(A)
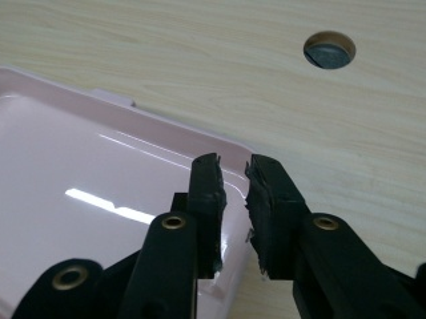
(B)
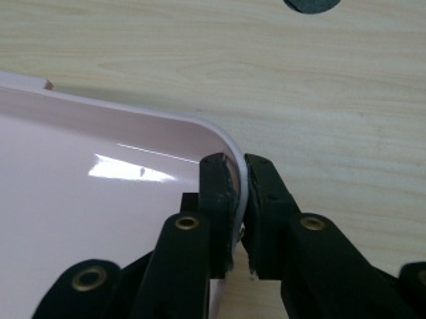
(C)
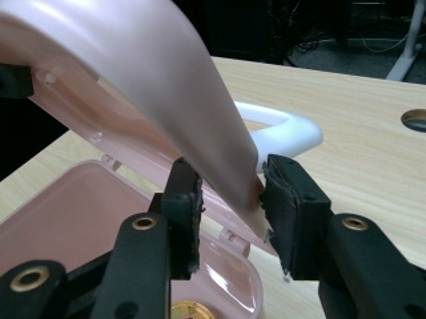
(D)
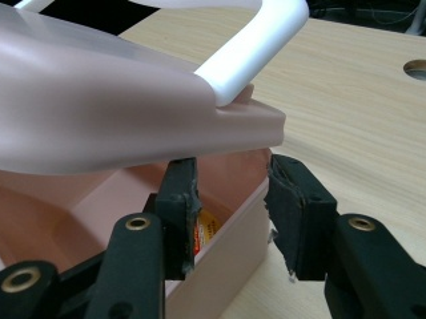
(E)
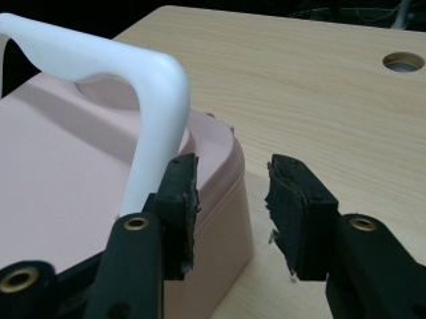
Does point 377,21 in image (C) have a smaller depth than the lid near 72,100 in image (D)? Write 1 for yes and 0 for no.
0
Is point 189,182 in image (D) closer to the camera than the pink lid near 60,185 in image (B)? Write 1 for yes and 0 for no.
1
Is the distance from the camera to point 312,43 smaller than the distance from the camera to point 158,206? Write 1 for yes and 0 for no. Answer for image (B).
0
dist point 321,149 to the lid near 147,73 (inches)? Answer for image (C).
14.5
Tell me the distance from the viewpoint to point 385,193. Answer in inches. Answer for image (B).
7.4
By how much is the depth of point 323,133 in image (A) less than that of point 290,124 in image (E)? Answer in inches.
4.3
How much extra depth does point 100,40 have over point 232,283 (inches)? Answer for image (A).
4.8
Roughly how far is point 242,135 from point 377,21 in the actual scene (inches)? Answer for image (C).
85.7
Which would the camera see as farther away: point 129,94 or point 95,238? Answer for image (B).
point 129,94
